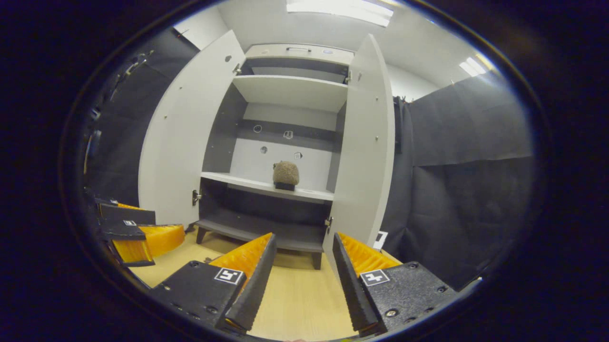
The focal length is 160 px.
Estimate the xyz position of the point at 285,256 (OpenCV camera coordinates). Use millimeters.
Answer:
(-76, 352, 497)

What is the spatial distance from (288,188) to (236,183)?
16.6 cm

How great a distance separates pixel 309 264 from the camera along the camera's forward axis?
46.7 centimetres

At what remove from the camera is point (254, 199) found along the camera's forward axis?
2.135 ft

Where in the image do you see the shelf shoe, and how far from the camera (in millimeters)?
[285,173], 399 millimeters

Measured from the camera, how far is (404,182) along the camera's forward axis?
1.01m

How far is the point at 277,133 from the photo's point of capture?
2.389 feet

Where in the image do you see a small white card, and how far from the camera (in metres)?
(379,240), 0.603 metres

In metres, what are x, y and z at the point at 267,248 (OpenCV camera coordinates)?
(-0.033, 0.073, 0.115)

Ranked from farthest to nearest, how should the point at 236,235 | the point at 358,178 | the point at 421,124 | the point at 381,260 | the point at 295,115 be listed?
the point at 421,124
the point at 295,115
the point at 236,235
the point at 358,178
the point at 381,260

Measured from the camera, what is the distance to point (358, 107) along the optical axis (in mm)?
354

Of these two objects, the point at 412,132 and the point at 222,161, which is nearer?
the point at 222,161

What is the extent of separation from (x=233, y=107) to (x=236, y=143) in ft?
0.72

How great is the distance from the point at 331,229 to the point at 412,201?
98.4 centimetres

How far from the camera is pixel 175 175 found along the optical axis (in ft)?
1.02

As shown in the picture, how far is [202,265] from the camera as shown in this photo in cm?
6.3

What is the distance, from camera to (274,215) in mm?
653

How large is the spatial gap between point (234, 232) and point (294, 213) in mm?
301

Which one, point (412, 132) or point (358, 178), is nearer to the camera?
point (358, 178)
